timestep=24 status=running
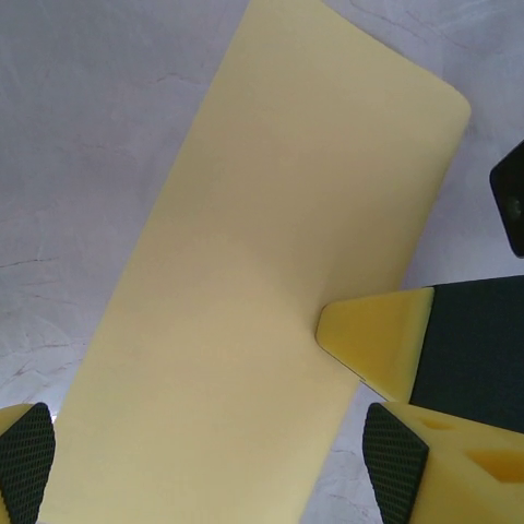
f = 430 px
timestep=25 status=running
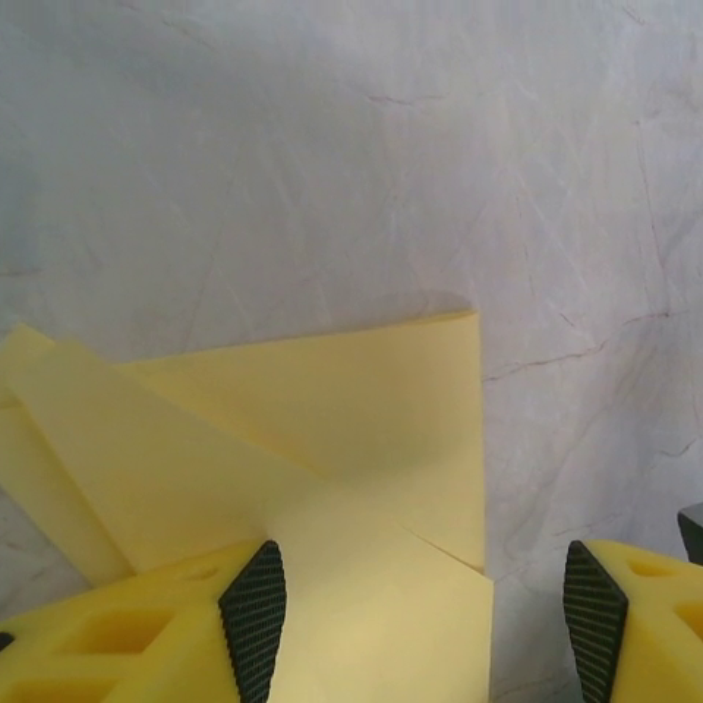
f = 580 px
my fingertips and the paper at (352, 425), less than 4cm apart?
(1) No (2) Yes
(2) Yes
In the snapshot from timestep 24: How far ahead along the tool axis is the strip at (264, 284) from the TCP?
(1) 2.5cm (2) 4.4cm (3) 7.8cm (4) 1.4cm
(3) 7.8cm
